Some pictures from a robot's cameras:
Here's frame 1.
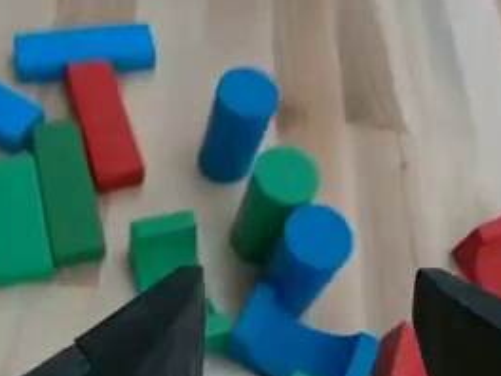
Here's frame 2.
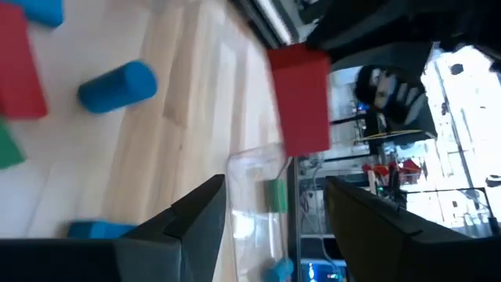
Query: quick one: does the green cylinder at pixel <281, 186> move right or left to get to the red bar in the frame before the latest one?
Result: left
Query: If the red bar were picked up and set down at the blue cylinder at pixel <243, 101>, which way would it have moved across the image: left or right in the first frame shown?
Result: right
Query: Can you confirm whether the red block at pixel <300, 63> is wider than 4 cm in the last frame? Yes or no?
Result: no
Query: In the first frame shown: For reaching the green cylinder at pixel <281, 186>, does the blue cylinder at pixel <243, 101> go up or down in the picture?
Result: down
